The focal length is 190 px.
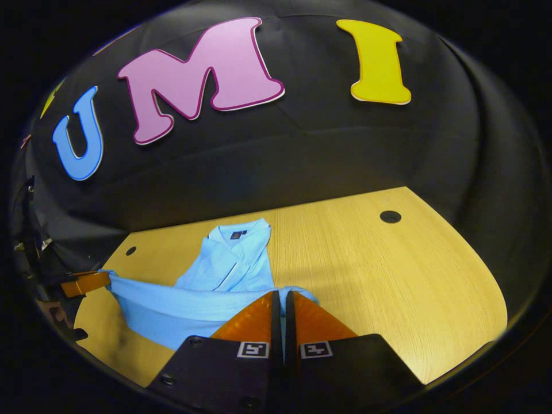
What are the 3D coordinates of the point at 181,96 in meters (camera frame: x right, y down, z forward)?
(-0.197, -0.260, 0.278)

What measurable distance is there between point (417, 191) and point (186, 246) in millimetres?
715

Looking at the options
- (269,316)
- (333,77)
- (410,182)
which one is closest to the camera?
(269,316)

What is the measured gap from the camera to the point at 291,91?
0.981 ft

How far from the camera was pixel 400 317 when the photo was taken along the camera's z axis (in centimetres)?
16.3

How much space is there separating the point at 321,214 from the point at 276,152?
0.202 meters

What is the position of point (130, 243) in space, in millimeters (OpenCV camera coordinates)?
(-566, 154, 533)

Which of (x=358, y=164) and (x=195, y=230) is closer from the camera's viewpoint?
(x=358, y=164)

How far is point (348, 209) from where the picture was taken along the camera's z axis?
44.2cm

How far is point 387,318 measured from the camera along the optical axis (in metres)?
0.169

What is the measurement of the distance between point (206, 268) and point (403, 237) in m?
0.406

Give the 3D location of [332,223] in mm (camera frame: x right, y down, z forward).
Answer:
(129, 42, 403)

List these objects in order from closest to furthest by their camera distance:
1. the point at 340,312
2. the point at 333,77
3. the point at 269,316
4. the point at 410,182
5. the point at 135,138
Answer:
the point at 269,316
the point at 340,312
the point at 333,77
the point at 135,138
the point at 410,182

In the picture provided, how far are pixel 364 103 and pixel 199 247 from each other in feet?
1.828

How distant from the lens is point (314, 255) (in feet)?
1.074

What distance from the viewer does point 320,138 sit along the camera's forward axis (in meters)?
0.374

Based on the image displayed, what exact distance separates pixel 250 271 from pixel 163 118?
1.344 ft

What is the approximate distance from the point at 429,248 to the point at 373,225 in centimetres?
14.0

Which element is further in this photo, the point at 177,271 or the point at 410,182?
the point at 410,182

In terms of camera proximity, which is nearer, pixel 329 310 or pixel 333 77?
pixel 329 310

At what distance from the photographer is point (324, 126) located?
354 mm

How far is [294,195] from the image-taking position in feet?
1.605

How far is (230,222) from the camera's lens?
1.698 feet
